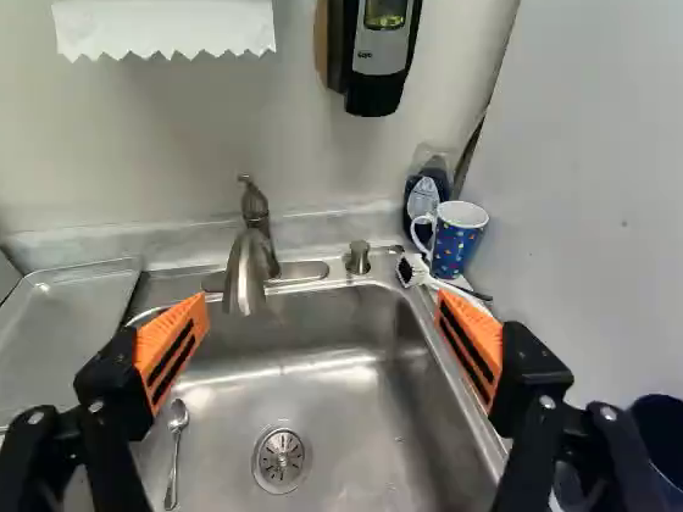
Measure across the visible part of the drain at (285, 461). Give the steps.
Real size ~ 9.6 cm
Edge pixels: (253, 461), (304, 461)
Size in pixels = 304 - 253 = 51 px
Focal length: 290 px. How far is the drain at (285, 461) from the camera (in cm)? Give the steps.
Distance from the camera = focal length * real size / size in pixels = 290 * 9.6 / 51 = 54.6 cm
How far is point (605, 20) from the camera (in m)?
0.309
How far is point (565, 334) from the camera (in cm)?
39.6
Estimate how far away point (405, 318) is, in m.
0.562
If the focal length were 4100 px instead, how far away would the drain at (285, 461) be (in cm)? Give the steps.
Distance from the camera = focal length * real size / size in pixels = 4100 * 9.6 / 51 = 771.8 cm
